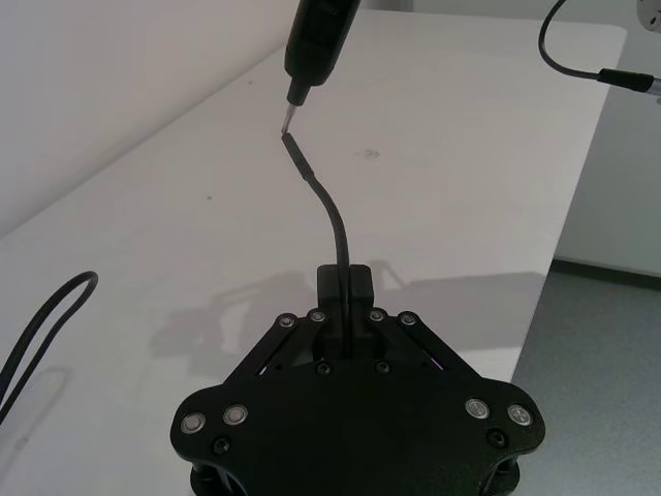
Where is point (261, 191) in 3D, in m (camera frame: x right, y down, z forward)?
(-0.077, -0.066, 0.463)

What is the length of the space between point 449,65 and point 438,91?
84mm

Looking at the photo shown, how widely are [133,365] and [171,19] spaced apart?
1.713 feet

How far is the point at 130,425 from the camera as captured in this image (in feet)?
0.944

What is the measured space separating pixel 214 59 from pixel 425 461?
2.422 feet

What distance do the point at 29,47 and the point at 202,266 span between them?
34.4cm

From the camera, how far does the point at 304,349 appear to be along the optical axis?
0.142 metres

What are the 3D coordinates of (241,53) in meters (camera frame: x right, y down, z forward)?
(-0.162, -0.360, 0.740)

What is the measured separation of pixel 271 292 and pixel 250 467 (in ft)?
0.859

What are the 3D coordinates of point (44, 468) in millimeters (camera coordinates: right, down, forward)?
(-195, 150, 276)

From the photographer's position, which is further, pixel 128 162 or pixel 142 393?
pixel 128 162

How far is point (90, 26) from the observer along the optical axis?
51.6cm

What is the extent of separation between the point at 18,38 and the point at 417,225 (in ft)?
1.605

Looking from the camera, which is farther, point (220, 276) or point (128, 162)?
point (128, 162)

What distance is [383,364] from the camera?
12.2 centimetres

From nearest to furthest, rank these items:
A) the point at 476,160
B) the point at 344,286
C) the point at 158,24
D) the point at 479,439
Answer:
1. the point at 479,439
2. the point at 344,286
3. the point at 476,160
4. the point at 158,24

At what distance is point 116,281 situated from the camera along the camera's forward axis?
0.394 meters

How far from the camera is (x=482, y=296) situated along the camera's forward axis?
12.06 inches

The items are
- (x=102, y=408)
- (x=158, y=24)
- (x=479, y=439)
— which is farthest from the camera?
(x=158, y=24)

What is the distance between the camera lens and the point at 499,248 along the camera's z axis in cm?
33.8

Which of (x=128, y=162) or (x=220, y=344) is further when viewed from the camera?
(x=128, y=162)

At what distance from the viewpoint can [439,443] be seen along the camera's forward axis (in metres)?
0.098

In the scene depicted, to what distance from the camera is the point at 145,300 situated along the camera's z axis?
0.372 m
